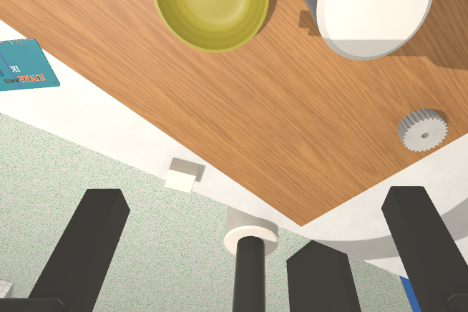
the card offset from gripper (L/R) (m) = left by 0.248
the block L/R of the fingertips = left
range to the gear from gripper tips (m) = 0.300
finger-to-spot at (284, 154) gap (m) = 0.283
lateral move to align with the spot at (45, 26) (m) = left by 0.208
